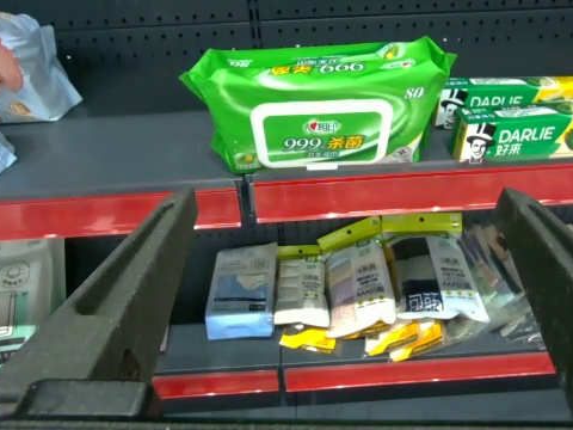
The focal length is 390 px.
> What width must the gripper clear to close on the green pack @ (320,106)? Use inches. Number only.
4.1
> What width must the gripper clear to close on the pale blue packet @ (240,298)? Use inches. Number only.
4.6
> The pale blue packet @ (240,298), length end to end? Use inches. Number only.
7.1
